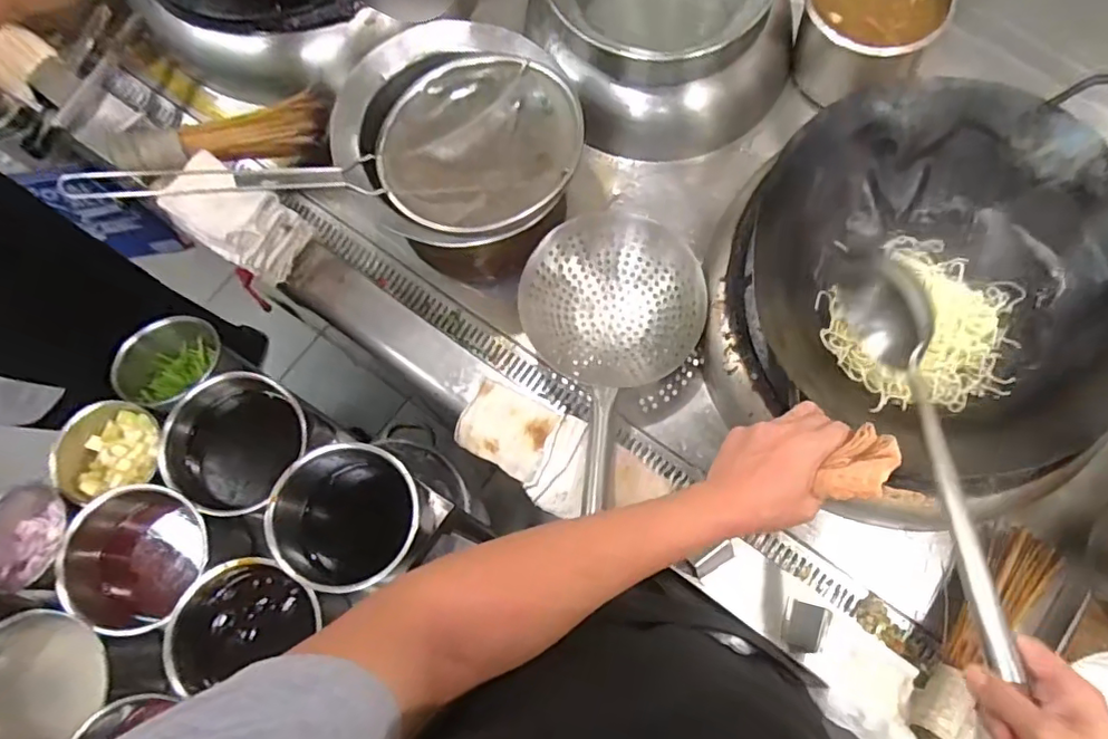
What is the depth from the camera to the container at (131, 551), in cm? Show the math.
Edge pixels: (56, 561), (208, 561)
Actual size across the line of sight ≈ 17.1 cm
Apparent size = 208 - 56 = 152 px
Focal length ≈ 630 px
Distance = focal length · actual size / apparent size = 630 · 17.1 / 152 = 70.9 cm
